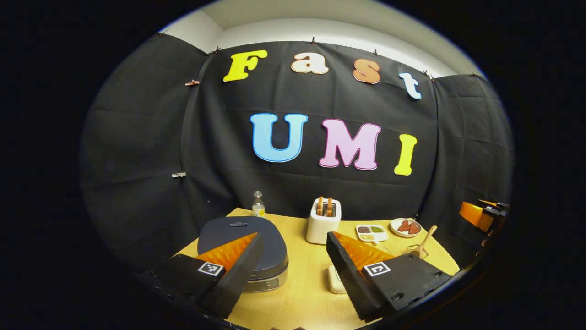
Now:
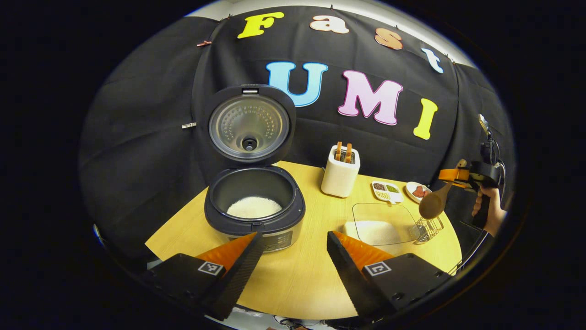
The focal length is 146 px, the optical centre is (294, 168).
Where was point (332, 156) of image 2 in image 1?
[314, 211]
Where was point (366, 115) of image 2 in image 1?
[346, 164]
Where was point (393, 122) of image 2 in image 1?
[373, 166]
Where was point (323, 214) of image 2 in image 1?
[308, 261]
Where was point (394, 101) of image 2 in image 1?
[373, 144]
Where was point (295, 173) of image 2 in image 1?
[280, 225]
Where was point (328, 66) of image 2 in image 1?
[308, 116]
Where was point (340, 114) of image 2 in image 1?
[321, 167]
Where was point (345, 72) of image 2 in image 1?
[324, 121]
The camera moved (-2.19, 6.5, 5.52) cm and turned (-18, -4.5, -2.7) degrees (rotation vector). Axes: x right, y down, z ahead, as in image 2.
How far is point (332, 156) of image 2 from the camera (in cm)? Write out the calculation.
In image 1: (314, 211)
Lens distortion: too large to triangulate
Estimated depth ≈ 54.3 cm
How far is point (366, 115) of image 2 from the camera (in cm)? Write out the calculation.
In image 1: (346, 164)
Lens distortion: too large to triangulate
Estimated depth ≈ 64.4 cm
